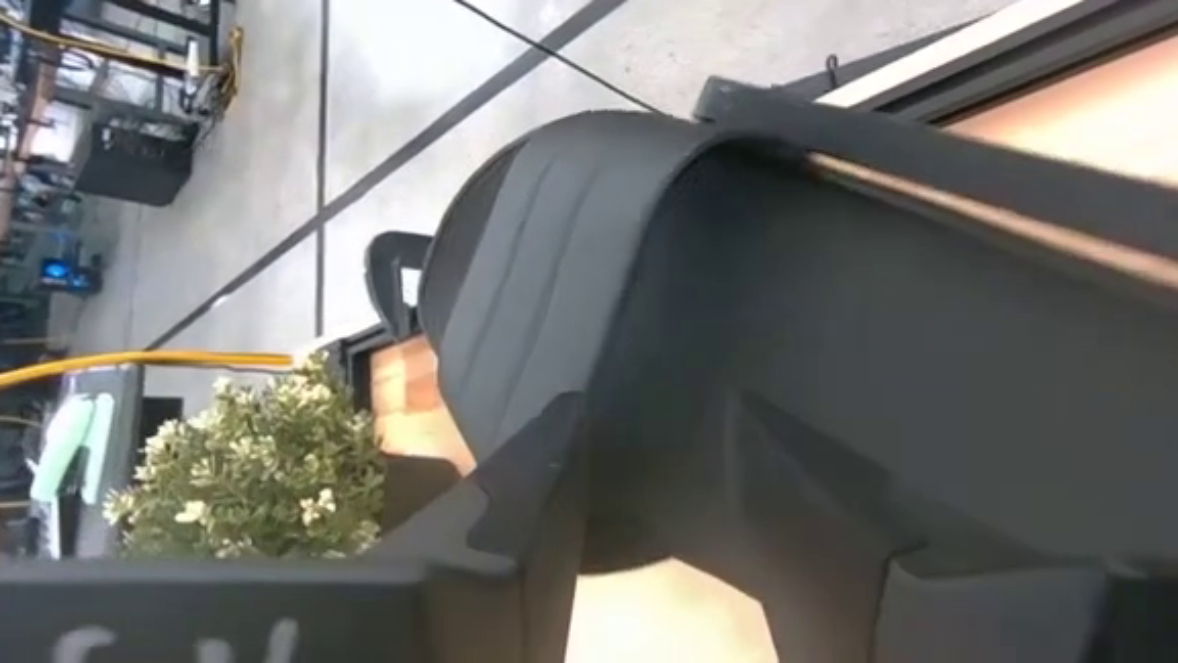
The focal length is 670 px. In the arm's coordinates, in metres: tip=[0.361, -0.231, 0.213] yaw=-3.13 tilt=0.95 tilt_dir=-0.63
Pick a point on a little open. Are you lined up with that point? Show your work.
Little open: at (649, 436)
Going straight down, the gripper lands at: (1058, 407)
Offset right in the picture ≈ -0.026 m
Offset up in the picture ≈ -0.006 m
Picture right, in the arm's axes = (cos(yaw), sin(yaw)) = (cos(-3.13), sin(-3.13)) = (-1.000, -0.012)
Picture up, in the arm's axes = (-sin(yaw), cos(yaw)) = (0.012, -1.000)
Move = offset right × picture right + offset up × picture up = -0.026 × (-1.000, -0.012) + (-0.006) × (0.012, -1.000) = (0.026, 0.006) m
Goal = tip + move = (0.361, -0.231) + (0.026, 0.006) = (0.387, -0.225) m
Distance to move = √(0.026² + 0.006²) = 0.027 m
Lined up (within 0.02 m)? 0.027 ≥ 0.02, so no
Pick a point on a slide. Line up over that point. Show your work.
Slide: at (628, 234)
Going straight down, the gripper lands at: (1058, 407)
Offset right in the picture ≈ -0.020 m
Offset up in the picture ≈ 0.036 m
Picture right, in the arm's axes = (cos(yaw), sin(yaw)) = (cos(-3.13), sin(-3.13)) = (-1.000, -0.012)
Picture up, in the arm's axes = (-sin(yaw), cos(yaw)) = (0.012, -1.000)
Move = offset right × picture right + offset up × picture up = -0.020 × (-1.000, -0.012) + 0.036 × (0.012, -1.000) = (0.020, -0.036) m
Goal = tip + move = (0.361, -0.231) + (0.020, -0.036) = (0.381, -0.267) m
Distance to move = √(0.020² + (-0.036)²) = 0.041 m
Lined up already (within 0.02 m)? 0.041 ≥ 0.02, so no
